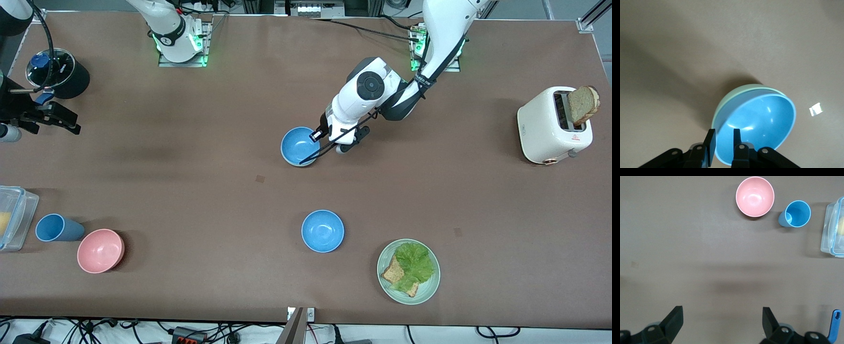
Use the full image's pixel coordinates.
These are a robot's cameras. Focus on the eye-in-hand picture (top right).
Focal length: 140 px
How far is the green bowl at <731, 95> from the spot at <812, 163>? Report lengths in mm. Number only. 357
What distance is the green bowl at <731, 95> from the camera at? Report lengths in mm. Number only. 193
Can you tell how far the spot at <690, 140> is from the camera? Report lengths in mm. Number only. 270
please estimate depth for the spot at <681, 118>
Report lengths in mm. Number only. 247
How far are the spot at <776, 112> and the spot at <690, 140> from each other? Report lengths in mm. Number only. 177
Can you tell me whether the spot at <812, 163> or the spot at <756, 135> is closer to the camera? spot at <756, 135>
